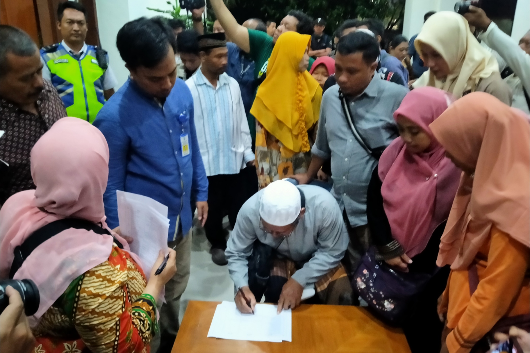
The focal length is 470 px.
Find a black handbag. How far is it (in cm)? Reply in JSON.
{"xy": [389, 286], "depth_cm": 191.6}
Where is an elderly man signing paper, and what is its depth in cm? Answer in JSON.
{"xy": [289, 247], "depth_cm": 223.7}
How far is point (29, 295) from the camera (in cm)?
123.4
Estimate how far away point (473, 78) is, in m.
2.145
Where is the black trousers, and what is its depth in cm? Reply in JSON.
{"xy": [225, 203], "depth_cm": 340.8}
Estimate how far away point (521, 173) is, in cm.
144.5
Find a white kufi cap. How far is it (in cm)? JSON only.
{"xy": [280, 203], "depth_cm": 197.8}
